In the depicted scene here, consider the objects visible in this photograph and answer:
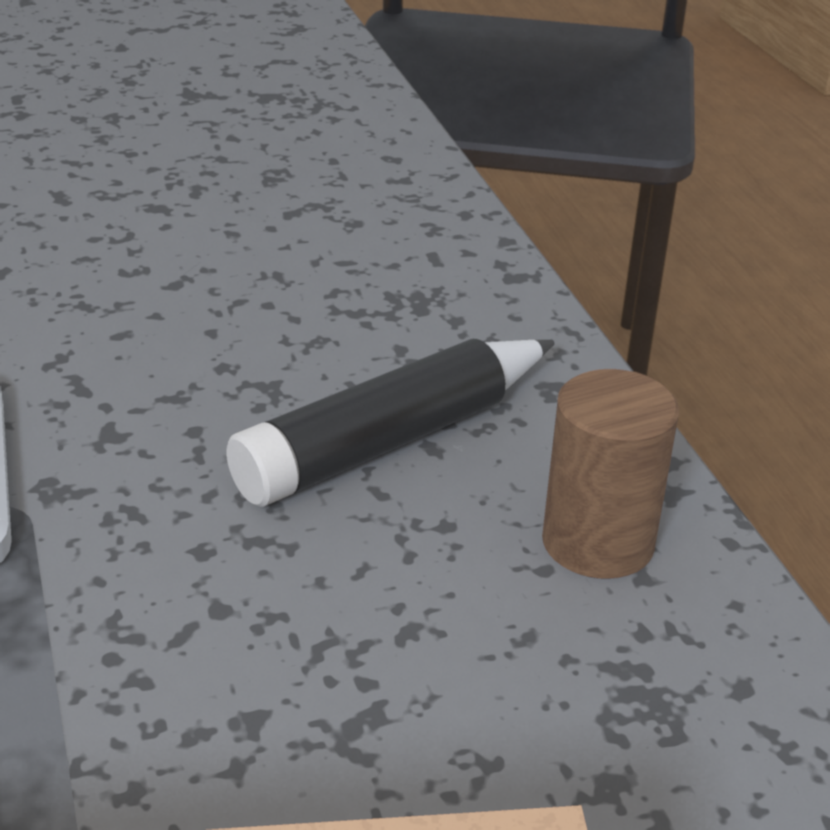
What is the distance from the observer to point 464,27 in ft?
6.101

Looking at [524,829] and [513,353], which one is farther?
[513,353]

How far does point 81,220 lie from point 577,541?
21.3 centimetres

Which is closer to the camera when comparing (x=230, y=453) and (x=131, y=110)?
(x=230, y=453)

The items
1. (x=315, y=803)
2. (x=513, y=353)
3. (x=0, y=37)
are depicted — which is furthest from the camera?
(x=0, y=37)

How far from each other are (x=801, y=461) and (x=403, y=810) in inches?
66.62

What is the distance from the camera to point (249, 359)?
0.379m

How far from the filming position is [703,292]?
7.282ft

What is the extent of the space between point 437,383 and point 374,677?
0.086m

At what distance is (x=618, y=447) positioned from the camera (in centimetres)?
28.9

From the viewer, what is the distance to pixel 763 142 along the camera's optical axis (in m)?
2.688

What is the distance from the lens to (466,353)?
1.153ft

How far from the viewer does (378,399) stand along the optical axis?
335 mm

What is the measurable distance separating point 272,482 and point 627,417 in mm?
83

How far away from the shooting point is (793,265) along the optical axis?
230.1 cm

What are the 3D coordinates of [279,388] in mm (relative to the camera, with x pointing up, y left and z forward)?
(7, 36, 368)

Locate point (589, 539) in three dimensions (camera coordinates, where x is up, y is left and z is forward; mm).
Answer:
(-27, -38, 305)
